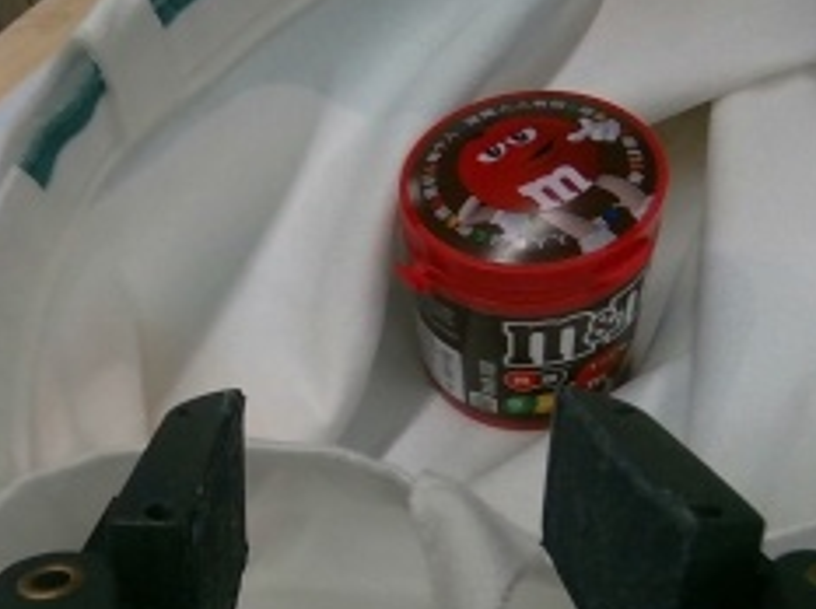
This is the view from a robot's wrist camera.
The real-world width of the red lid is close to 0.060 m.
